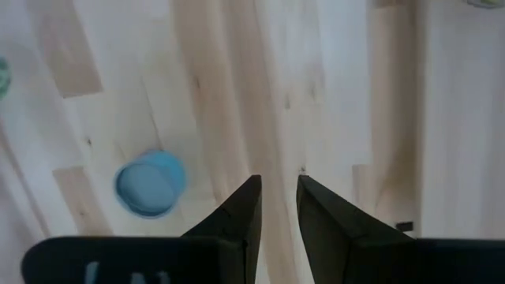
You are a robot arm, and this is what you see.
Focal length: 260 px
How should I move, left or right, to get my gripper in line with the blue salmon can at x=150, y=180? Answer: left
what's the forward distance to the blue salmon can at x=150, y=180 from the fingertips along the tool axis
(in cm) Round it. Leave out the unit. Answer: 13
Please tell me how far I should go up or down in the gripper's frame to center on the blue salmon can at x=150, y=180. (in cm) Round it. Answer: 7 down
